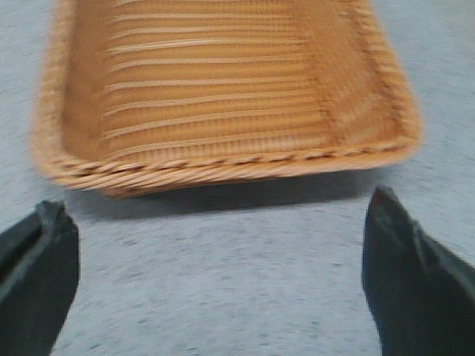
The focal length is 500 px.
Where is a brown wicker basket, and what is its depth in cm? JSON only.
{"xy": [218, 54], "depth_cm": 42.8}
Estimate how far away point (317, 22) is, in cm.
43.3
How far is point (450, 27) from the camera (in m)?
0.498
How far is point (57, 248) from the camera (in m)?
0.098
